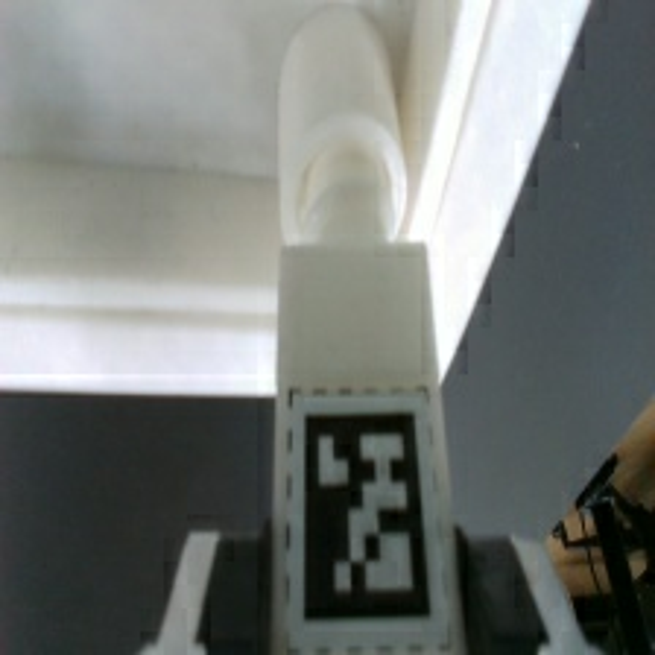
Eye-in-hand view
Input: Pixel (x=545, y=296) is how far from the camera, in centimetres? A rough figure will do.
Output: around 20 centimetres
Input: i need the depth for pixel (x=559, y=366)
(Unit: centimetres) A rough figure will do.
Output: around 23 centimetres
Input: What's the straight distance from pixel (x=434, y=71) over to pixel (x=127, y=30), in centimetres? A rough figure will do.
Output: around 8 centimetres
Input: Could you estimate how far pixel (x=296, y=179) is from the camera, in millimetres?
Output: around 102 millimetres
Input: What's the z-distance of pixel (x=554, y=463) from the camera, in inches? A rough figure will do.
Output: around 11 inches
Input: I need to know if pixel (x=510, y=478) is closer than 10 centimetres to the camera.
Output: no
